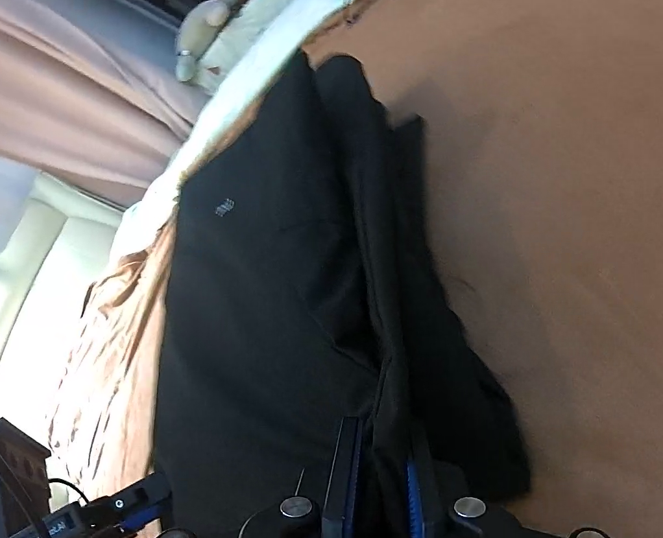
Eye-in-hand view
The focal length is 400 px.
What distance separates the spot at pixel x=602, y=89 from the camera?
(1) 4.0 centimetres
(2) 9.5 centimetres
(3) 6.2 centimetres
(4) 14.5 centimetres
4
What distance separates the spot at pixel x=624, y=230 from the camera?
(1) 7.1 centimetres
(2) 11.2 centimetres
2
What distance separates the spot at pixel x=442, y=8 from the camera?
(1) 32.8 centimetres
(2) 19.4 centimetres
1
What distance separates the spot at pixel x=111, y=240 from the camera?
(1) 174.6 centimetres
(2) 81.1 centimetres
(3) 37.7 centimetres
1
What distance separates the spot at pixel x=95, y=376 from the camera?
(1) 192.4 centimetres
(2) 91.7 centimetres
2
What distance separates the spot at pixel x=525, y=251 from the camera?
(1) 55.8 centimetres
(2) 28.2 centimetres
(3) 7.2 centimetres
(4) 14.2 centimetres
4
